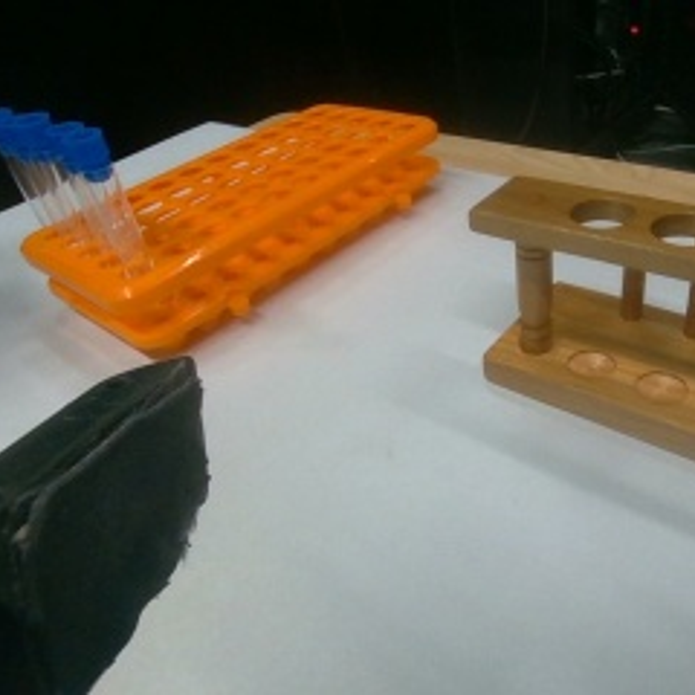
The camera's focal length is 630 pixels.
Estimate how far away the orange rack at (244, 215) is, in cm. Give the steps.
Actual size ≈ 23.7 cm
Edge pixels: (72, 306), (428, 143)
Apparent size = √((428 - 72)² + (306 - 143)²) = 392 px
Depth = focal length × actual size / apparent size = 630 × 23.7 / 392 = 38.1 cm
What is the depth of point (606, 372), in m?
0.26
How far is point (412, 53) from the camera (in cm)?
154.1
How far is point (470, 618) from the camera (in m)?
0.20
